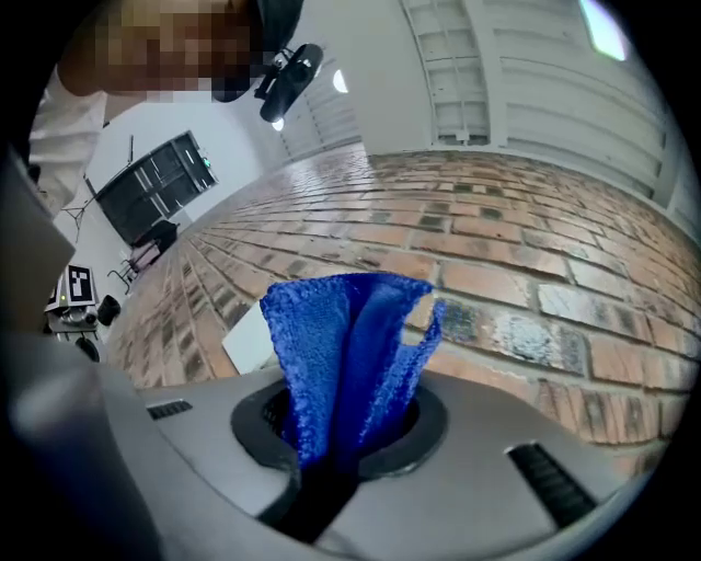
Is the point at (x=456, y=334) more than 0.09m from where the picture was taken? yes
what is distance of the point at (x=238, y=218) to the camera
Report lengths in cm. That's 77.8cm.
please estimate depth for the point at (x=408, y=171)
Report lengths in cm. The camera is 49.9cm from the point at (x=408, y=171).
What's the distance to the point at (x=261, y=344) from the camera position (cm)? The depth is 18.2cm.
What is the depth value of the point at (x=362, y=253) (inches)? About 10.3in.
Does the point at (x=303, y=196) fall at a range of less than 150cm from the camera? yes
